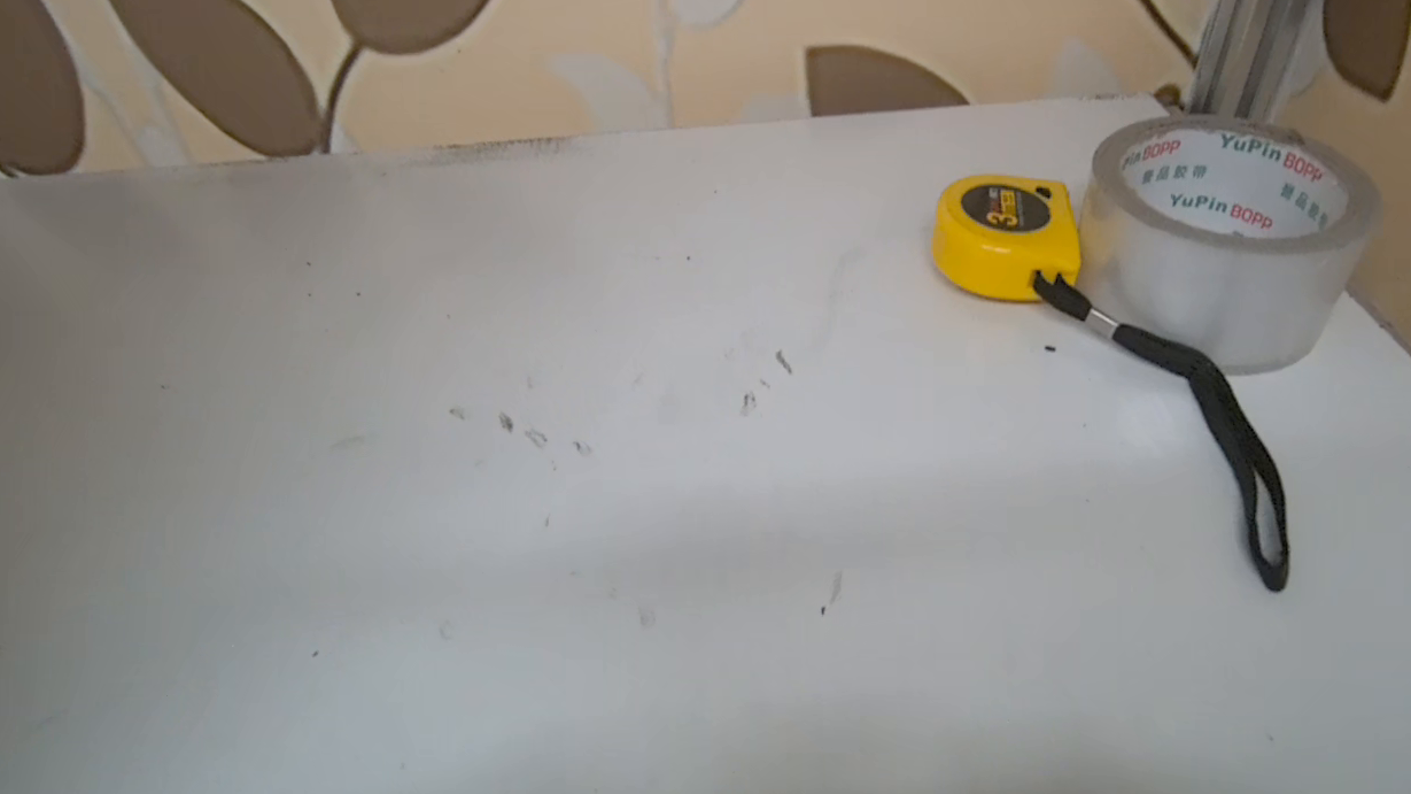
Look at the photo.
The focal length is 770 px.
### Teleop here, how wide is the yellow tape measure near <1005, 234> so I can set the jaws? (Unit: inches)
2.1

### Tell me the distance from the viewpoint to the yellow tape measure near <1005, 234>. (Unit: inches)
11.3

